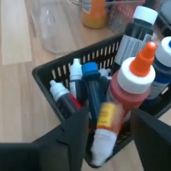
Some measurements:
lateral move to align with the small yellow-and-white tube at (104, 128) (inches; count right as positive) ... -0.2
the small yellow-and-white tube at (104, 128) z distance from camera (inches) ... 4.9
